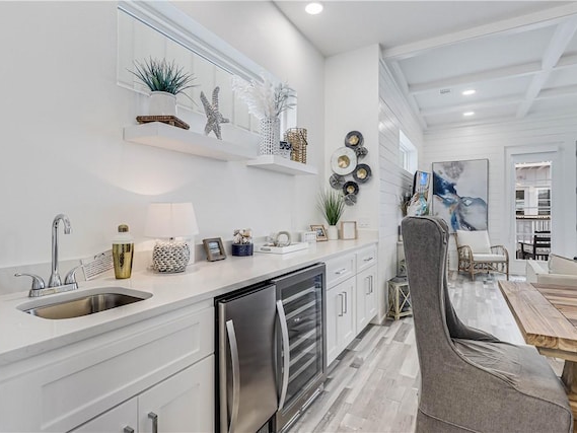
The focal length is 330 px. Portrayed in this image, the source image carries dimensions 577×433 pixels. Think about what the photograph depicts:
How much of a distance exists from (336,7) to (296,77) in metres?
0.69

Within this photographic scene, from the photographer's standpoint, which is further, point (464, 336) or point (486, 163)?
point (486, 163)

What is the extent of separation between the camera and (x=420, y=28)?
3271 mm

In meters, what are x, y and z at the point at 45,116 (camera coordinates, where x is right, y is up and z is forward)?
(-1.00, 0.41, 1.37)

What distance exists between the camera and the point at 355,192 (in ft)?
11.9

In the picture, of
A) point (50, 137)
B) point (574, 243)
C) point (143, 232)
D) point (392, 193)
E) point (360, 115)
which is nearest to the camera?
point (50, 137)

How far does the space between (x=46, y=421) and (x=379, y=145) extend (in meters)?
3.48

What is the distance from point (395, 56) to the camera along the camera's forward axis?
3.66 meters

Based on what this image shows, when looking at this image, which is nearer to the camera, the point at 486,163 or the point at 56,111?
the point at 56,111

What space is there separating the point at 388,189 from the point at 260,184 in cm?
202

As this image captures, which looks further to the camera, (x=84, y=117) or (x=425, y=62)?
(x=425, y=62)

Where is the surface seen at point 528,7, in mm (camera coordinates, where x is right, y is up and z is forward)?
(2186, 1898, 2922)

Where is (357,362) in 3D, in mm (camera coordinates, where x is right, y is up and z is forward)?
(551, -1162, 2595)

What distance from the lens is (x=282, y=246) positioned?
2408 mm

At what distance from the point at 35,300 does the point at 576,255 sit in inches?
284

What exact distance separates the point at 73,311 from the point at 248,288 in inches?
26.6

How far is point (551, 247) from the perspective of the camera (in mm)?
5649

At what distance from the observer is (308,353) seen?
2029 millimetres

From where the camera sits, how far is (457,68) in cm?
413

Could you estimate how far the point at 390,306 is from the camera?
12.5ft

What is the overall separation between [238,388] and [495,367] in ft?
3.36

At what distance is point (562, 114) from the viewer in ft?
18.3

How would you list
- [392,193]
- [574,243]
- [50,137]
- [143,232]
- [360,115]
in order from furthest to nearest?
[574,243] → [392,193] → [360,115] → [143,232] → [50,137]
